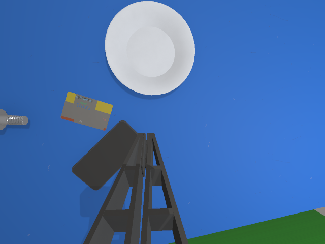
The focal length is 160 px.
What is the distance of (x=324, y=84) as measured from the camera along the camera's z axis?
1.270 feet

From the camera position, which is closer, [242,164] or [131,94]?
[131,94]

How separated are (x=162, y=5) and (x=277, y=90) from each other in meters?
0.315

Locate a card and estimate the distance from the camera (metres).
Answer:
[86, 111], 0.306 metres

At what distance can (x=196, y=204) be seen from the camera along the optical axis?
365mm

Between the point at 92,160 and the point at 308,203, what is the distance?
0.553 meters

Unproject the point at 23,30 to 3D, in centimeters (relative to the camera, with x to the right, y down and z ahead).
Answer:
(-24.6, -16.1, 27.7)

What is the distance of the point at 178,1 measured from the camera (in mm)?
313

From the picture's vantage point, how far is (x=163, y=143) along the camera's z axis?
0.338 meters

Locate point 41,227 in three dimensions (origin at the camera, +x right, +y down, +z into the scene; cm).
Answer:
(-24.3, 21.1, 31.5)

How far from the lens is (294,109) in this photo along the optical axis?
1.249 ft

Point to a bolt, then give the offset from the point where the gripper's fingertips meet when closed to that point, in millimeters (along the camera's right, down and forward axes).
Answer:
[11, 119], offset (-244, -15, 158)

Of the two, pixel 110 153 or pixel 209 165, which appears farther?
pixel 209 165

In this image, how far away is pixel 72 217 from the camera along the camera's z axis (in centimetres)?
32.3

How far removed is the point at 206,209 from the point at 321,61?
451 mm

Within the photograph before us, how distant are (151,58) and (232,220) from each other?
0.422 meters

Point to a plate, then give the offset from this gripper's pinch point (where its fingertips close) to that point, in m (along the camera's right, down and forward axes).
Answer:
[149,48], offset (-0.014, -0.157, 0.203)

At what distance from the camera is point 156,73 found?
31.6 centimetres

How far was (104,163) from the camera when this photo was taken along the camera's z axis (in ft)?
1.032

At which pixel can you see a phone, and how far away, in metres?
[105, 156], 0.313 metres

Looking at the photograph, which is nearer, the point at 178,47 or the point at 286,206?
the point at 178,47
